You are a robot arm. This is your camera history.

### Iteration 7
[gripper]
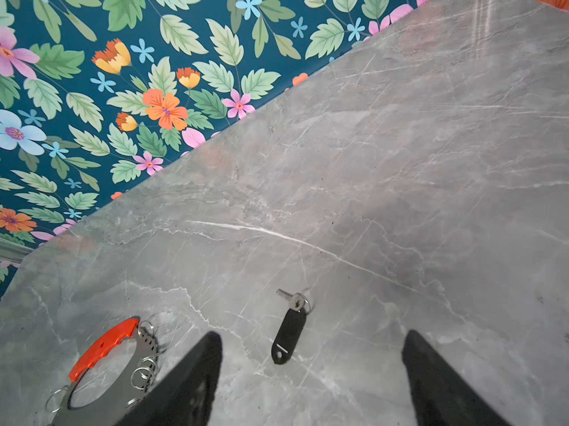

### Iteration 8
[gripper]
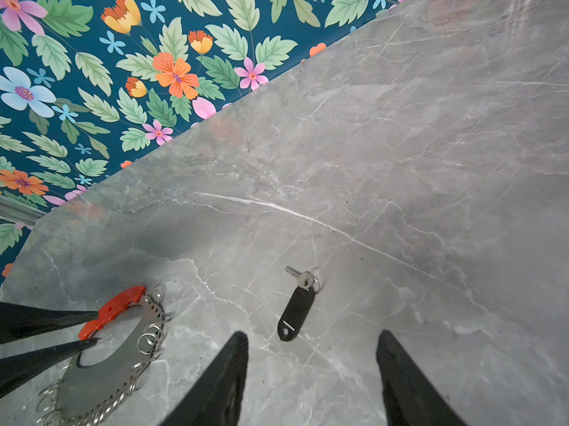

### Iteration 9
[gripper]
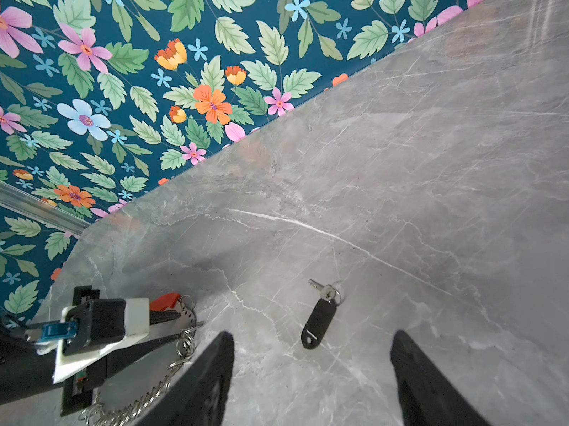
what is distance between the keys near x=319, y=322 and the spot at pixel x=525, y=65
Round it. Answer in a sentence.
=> As the crow flies, the keys near x=319, y=322 to the spot at pixel x=525, y=65 is 36 cm.
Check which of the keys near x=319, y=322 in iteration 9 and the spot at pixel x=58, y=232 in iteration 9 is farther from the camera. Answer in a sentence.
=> Of the keys near x=319, y=322 in iteration 9 and the spot at pixel x=58, y=232 in iteration 9, the more distant from the viewpoint is the spot at pixel x=58, y=232 in iteration 9.
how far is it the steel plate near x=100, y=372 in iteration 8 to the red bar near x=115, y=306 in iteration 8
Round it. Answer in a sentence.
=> The steel plate near x=100, y=372 in iteration 8 and the red bar near x=115, y=306 in iteration 8 are 7 cm apart.
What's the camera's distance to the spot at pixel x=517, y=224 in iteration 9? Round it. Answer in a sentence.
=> The spot at pixel x=517, y=224 in iteration 9 has a depth from the camera of 18 cm.
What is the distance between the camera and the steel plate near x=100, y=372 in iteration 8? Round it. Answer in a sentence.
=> From the lens, the steel plate near x=100, y=372 in iteration 8 is about 32 cm away.
